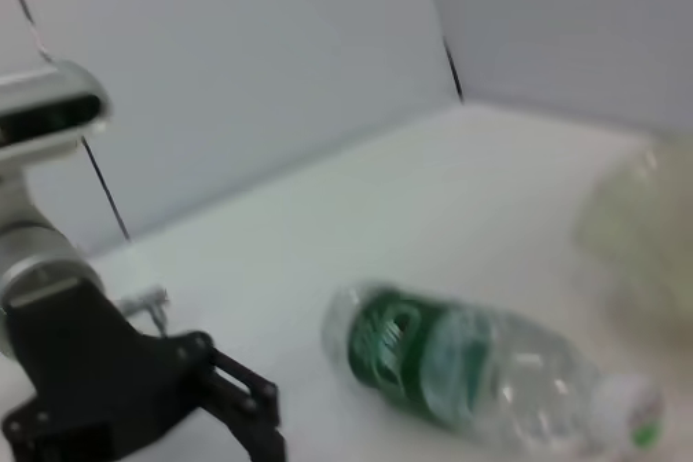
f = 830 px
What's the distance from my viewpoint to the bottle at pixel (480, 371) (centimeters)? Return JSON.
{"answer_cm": 38.2}

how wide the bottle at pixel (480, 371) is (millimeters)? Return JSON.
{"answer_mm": 61}

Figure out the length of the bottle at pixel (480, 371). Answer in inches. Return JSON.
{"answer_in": 7.0}

